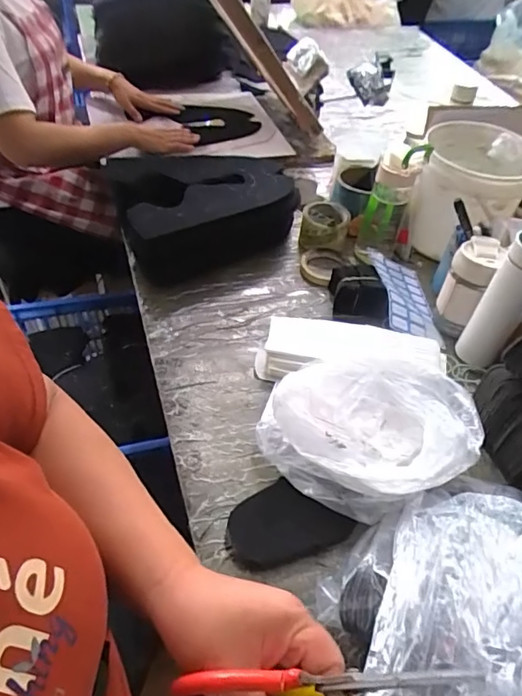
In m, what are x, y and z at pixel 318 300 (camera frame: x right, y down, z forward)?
(0.100, -0.083, 0.891)

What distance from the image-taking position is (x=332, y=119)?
1.42 meters

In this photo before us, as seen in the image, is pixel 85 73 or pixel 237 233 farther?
pixel 85 73

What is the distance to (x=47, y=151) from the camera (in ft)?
3.11

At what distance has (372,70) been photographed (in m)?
1.25

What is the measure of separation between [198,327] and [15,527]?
1.866 feet

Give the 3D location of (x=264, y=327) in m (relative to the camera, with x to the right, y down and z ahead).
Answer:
(0.005, -0.034, 0.842)

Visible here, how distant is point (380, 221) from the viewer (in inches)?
37.69

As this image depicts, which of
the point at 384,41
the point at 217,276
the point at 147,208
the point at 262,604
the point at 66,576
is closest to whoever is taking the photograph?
the point at 66,576

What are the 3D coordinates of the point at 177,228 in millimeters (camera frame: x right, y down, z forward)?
(-134, -192, 817)

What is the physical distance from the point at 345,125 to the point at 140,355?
890 millimetres

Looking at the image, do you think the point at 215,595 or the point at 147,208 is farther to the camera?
the point at 147,208

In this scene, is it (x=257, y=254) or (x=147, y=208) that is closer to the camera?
(x=147, y=208)

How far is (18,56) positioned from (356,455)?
910 millimetres

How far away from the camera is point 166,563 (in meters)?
0.33

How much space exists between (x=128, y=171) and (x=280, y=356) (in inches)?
17.26

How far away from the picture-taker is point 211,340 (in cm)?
79.9

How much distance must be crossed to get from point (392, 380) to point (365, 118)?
38.33 inches

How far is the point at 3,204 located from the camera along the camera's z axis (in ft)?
3.61

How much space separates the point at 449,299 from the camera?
2.730ft

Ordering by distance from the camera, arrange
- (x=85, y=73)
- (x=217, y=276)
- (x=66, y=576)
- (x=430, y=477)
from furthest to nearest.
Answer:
1. (x=85, y=73)
2. (x=217, y=276)
3. (x=430, y=477)
4. (x=66, y=576)

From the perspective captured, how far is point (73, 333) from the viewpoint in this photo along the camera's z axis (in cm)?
105.0

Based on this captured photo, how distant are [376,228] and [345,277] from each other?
17.6 cm
